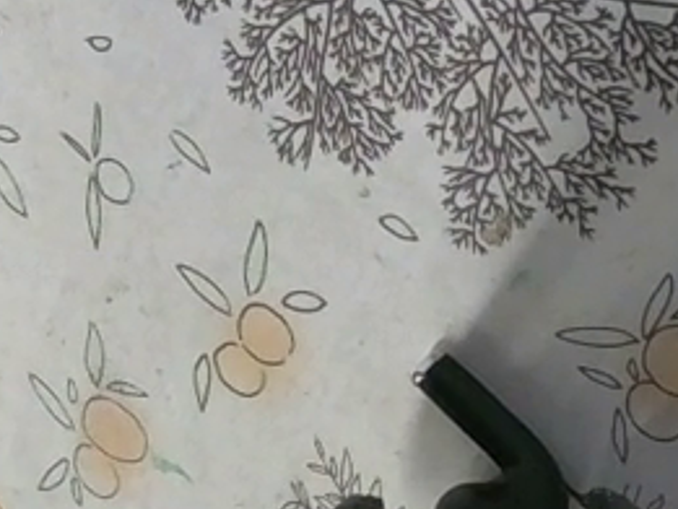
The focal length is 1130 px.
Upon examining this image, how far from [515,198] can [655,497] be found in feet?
0.142

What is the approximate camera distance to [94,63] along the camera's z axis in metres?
0.167

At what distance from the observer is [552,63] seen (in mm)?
134

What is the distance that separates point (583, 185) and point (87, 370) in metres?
0.089

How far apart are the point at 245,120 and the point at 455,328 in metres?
0.040

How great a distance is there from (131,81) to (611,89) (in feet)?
0.228

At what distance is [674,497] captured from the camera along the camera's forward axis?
0.460ft

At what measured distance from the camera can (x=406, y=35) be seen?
0.142 m

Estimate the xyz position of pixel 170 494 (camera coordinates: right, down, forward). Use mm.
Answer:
(-27, 39, 184)

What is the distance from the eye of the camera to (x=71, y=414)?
0.622ft

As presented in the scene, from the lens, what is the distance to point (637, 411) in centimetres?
13.9

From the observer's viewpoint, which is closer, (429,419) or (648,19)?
(648,19)

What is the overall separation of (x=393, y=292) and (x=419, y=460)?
0.025 metres

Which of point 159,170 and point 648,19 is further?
point 159,170

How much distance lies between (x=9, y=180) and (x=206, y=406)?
4.6cm

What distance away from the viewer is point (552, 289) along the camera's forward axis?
141 mm

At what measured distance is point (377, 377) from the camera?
0.158 m

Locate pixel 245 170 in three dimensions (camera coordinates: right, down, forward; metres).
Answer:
(-0.012, -0.011, 0.160)

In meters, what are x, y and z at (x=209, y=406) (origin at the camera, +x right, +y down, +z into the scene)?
(-0.019, 0.024, 0.175)

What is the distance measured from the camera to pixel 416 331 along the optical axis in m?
0.153
